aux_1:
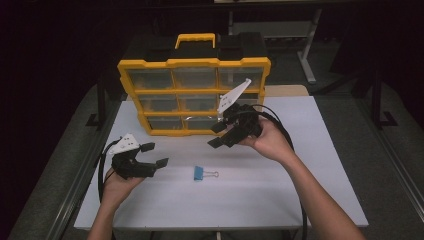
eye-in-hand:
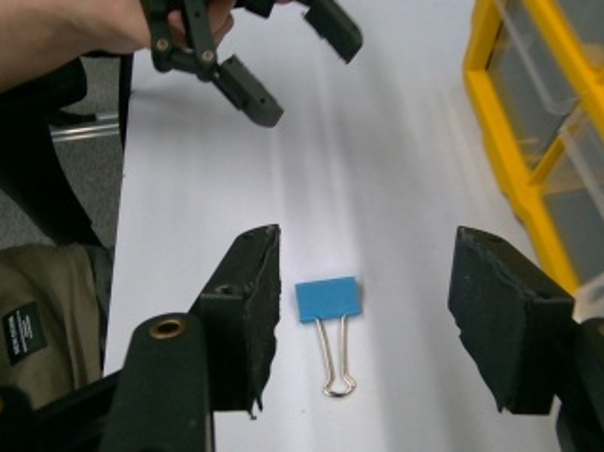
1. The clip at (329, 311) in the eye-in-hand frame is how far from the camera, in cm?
27.4 cm
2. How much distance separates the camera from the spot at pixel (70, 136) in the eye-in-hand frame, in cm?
124.7 cm
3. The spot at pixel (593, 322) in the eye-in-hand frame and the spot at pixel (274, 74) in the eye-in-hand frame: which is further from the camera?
the spot at pixel (274, 74) in the eye-in-hand frame
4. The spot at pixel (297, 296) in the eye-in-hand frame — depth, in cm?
27.8 cm
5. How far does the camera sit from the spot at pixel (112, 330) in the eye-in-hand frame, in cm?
29.3 cm
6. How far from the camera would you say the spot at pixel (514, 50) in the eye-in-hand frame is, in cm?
29.1 cm
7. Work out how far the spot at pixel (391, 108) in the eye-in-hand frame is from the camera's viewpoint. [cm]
36.9 cm
